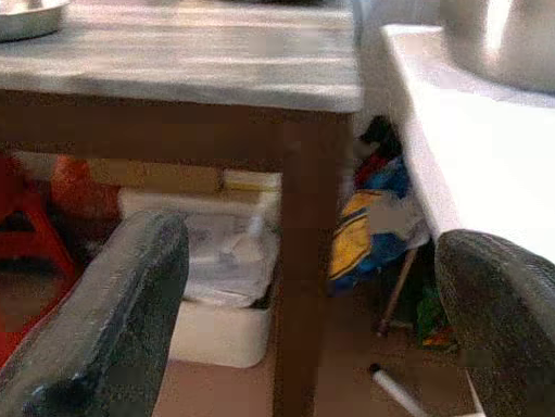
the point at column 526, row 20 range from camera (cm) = 34.7
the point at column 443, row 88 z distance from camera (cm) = 37.2
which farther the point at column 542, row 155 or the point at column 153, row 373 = point at column 542, row 155
